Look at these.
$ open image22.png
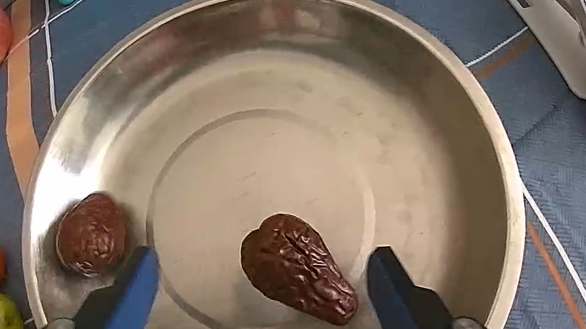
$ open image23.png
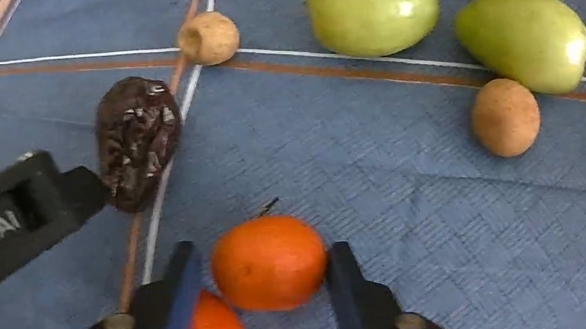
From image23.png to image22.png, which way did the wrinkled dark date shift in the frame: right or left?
right

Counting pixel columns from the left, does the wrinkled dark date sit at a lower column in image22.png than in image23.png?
no

